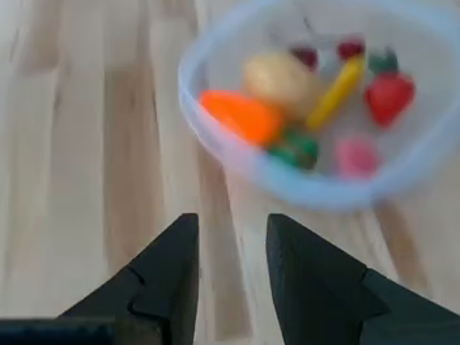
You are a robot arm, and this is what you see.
**Question:** Looking from the camera, where would a wedge on the orange carrot seen at (241, 116) stop it from drifting sideways into the yellow banana seen at (336, 88), right or left?
**Answer:** right

**Question:** Going straight to the yellow banana seen at (336, 88) from the orange carrot seen at (241, 116), does the wrist move toward the image's left or right side?
**Answer:** right

